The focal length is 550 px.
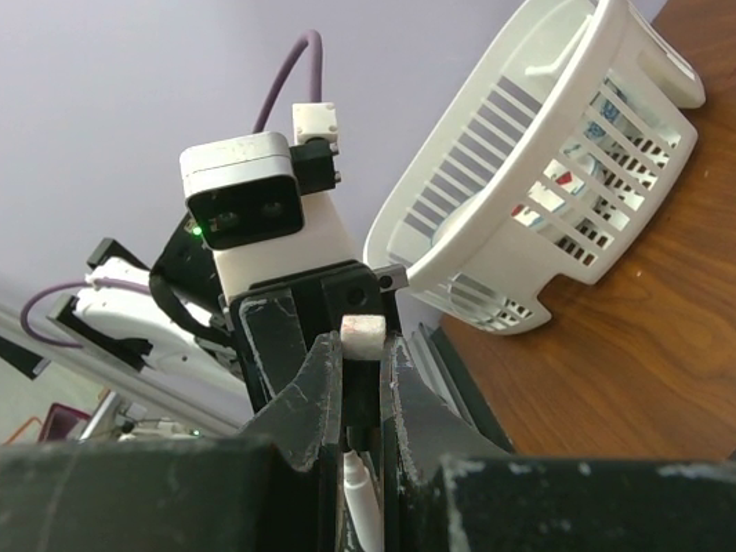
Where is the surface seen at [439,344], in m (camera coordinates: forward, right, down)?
(0.764, 0.101, 0.096)

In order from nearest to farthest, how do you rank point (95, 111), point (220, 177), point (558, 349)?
point (220, 177) → point (558, 349) → point (95, 111)

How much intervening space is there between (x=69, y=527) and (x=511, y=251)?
0.481 meters

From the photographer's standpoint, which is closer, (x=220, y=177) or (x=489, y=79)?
(x=220, y=177)

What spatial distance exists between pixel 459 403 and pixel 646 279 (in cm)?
25.7

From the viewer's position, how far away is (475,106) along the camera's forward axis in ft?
2.378

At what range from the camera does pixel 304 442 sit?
0.256ft

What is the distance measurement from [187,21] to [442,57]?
1.102 feet

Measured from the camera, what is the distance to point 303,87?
0.729 metres

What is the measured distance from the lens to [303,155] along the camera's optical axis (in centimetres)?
20.9

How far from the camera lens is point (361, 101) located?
2.451 ft

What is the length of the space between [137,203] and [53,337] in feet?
0.670

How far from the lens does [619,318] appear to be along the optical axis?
0.471m

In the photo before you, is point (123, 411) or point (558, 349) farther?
point (123, 411)

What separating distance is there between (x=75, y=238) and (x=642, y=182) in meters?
0.700

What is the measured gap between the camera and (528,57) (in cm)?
69.6

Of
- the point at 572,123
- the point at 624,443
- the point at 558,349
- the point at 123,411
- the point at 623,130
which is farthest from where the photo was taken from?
the point at 123,411

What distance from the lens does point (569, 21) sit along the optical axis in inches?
25.19

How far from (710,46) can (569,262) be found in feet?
0.967

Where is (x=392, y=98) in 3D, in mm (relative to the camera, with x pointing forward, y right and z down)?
(750, 34, -244)

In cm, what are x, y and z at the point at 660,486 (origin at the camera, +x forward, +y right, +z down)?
(3.2, 1.7, 1.3)

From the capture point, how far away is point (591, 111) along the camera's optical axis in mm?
442

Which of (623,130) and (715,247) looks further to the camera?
(623,130)
